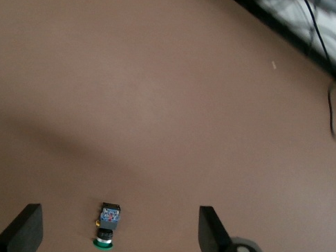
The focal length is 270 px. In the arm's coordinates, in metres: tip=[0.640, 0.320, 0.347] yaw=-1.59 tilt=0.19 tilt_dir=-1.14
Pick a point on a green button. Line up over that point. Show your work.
Green button: at (106, 226)
Spot straight below the gripper: (101, 141)
Error right in the picture: about 0.005 m
Error up in the picture: about -0.154 m
Picture right, in the arm's axes = (cos(yaw), sin(yaw)) = (cos(-1.59), sin(-1.59)) = (-0.019, -1.000)
Picture up, in the arm's axes = (-sin(yaw), cos(yaw)) = (1.000, -0.019)
Move = error right * picture right + error up * picture up = 0.005 * (-0.019, -1.000) + (-0.154) * (1.000, -0.019) = (-0.154, -0.002) m
Target = tip + move = (0.640, 0.320) + (-0.154, -0.002) = (0.486, 0.318) m
Length of the move = sqrt((-0.154)^2 + (-0.002)^2) = 0.154 m
Already lined up (within 0.02 m)? 0.154 >= 0.02, so no
